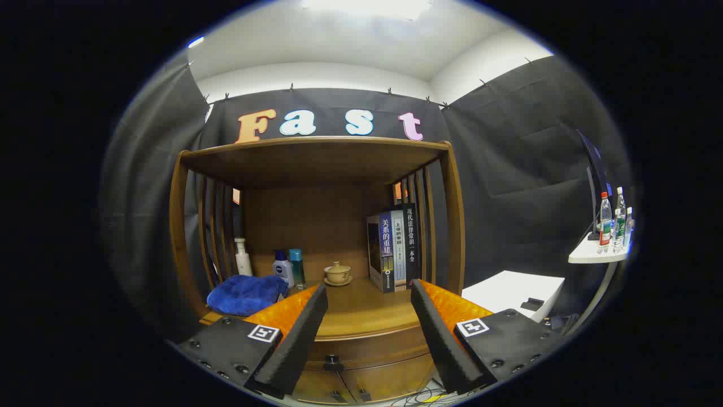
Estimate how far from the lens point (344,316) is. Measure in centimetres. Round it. 35
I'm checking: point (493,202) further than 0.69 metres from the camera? Yes.
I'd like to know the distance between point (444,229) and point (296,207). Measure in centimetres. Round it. 90
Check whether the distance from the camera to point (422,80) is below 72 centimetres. No.
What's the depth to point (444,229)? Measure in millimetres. 1105
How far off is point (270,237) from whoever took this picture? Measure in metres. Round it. 0.59
